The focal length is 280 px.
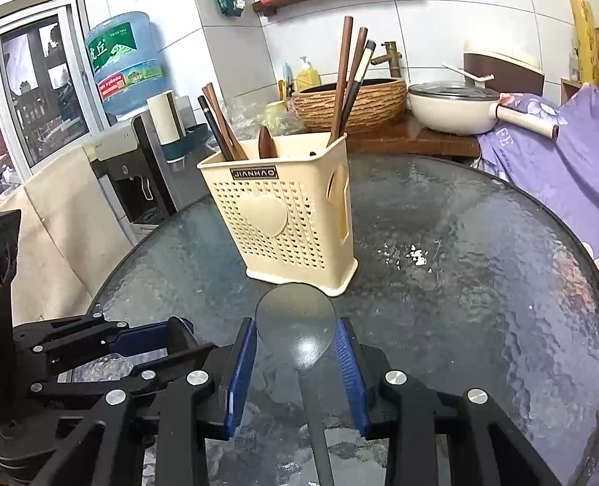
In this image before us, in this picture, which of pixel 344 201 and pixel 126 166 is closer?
pixel 344 201

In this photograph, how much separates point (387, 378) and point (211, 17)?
3.676ft

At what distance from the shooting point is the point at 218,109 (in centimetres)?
28.8

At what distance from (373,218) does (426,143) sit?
1.320 feet

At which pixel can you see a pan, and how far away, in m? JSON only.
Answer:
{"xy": [454, 103], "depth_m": 0.565}

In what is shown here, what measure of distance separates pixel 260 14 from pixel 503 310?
1.355 meters

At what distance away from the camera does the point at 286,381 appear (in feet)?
0.739

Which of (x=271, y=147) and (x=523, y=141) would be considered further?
(x=523, y=141)

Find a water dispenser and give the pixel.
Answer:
(130,172)

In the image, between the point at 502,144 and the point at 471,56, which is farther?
the point at 471,56

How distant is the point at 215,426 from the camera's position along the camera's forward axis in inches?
2.40

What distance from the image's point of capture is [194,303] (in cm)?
33.4

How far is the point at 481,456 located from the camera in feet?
0.133

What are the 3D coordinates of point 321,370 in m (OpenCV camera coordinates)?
(0.020, 0.111, 0.228)

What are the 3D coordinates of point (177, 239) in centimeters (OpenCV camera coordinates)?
(-22.7, -0.8, 48.9)

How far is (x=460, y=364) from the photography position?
0.644ft

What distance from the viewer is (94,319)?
0.494 feet

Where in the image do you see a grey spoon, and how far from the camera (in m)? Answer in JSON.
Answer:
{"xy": [296, 329], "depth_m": 0.117}

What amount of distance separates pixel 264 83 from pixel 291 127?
38.0 cm

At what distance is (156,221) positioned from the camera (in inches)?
39.17
